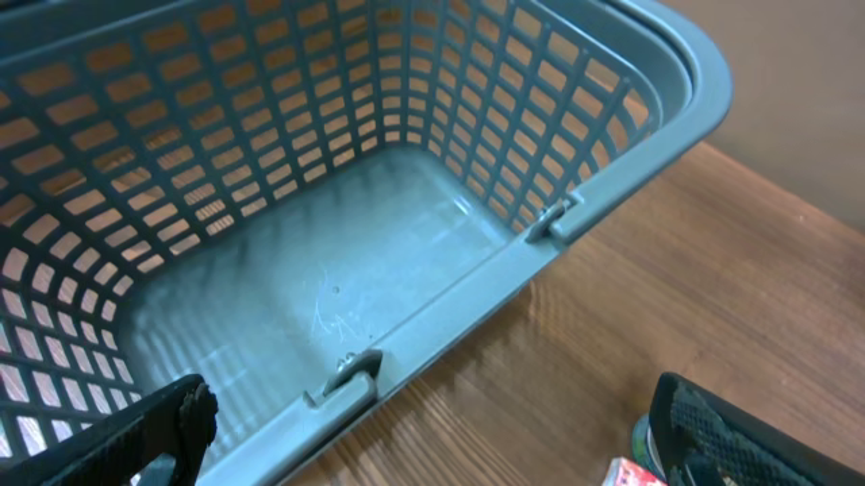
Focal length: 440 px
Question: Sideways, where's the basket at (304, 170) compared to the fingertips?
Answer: 5.2 in left

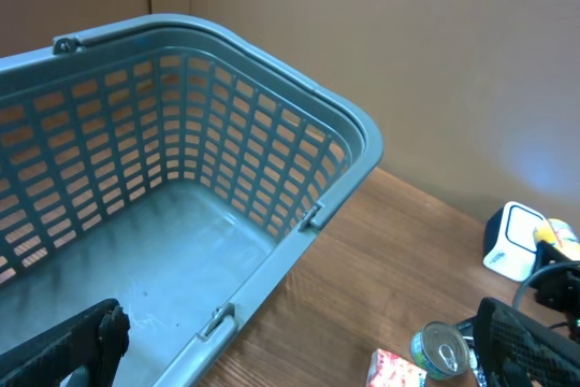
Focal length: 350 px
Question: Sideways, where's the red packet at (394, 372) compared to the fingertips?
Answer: 4.8 in right

